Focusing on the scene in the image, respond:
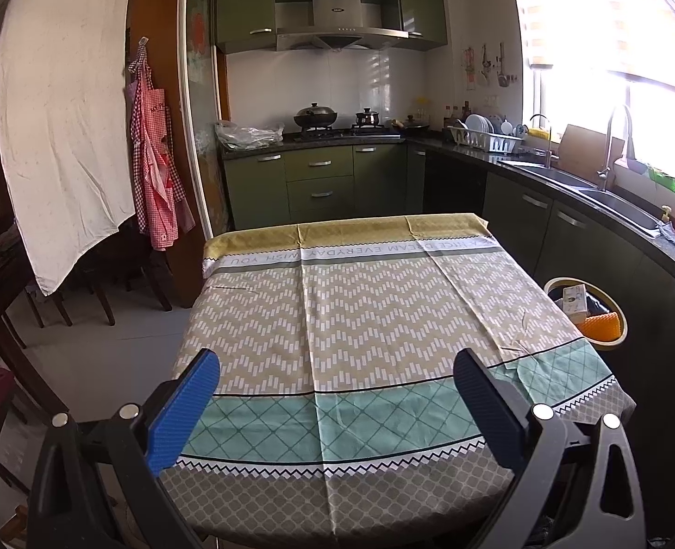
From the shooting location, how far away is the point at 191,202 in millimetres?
1232

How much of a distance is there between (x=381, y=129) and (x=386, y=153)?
246mm

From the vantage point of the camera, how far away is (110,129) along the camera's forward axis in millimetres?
784

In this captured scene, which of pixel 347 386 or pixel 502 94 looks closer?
pixel 347 386

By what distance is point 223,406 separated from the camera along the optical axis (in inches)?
10.79

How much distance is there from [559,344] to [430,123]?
2303mm

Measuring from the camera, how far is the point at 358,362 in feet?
1.077

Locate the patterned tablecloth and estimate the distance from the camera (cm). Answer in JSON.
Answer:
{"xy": [362, 312], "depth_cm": 40.2}

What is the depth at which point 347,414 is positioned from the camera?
26.6 centimetres

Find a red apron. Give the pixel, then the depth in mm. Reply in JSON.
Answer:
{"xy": [155, 178], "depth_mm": 1047}

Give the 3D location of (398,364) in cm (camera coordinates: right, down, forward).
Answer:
(7.2, 10.6, 32.0)

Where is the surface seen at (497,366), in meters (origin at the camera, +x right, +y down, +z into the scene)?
(0.197, 0.113, 0.298)

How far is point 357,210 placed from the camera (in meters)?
2.044

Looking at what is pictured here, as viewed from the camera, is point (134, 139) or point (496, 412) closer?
point (496, 412)

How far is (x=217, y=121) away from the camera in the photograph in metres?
1.590

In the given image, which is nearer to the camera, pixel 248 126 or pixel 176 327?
pixel 176 327

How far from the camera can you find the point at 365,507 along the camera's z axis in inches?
7.11

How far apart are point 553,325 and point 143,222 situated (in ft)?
4.885

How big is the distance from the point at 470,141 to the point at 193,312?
172.0 cm
